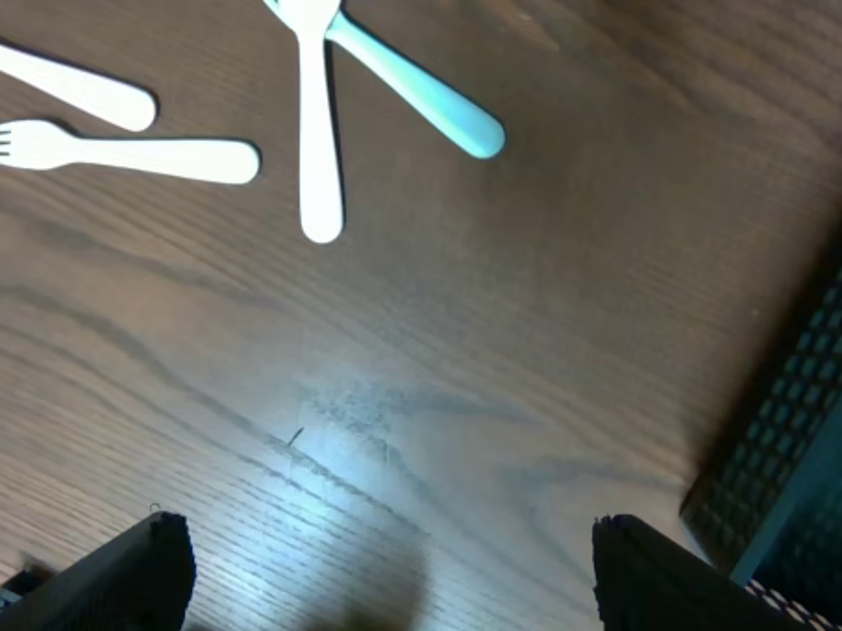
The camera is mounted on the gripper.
### On a round trip from its current spot to the white handle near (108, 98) and back, does the gripper's outbound leg head left in the camera view?
yes

### Suppose the white handle gets flicked horizontally so it leaves the picture as soon as possible. Does it go left or right?
left

